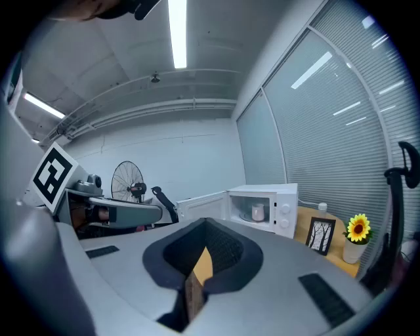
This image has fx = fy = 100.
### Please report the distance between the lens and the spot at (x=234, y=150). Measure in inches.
94.2

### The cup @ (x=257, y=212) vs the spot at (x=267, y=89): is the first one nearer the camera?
Yep.

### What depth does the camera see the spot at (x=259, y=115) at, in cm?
145.6

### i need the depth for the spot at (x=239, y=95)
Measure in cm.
189.4

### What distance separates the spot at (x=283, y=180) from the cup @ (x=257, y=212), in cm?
91.1

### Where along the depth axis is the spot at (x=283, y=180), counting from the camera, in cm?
112.8

